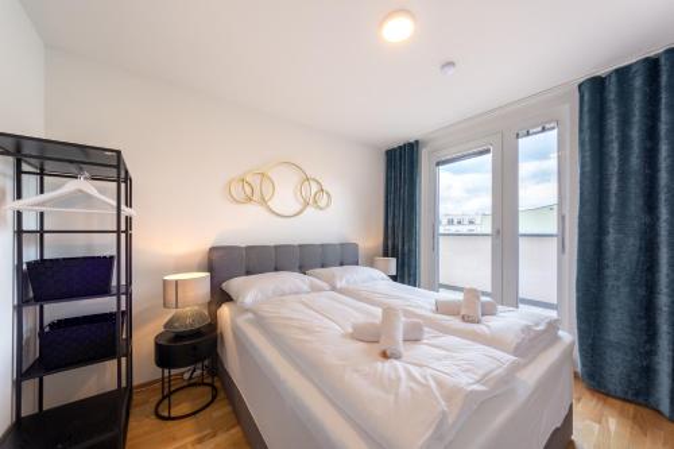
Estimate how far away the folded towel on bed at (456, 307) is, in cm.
158.2
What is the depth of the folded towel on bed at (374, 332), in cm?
122.7
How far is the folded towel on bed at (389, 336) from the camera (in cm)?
110.7
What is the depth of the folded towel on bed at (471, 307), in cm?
148.9
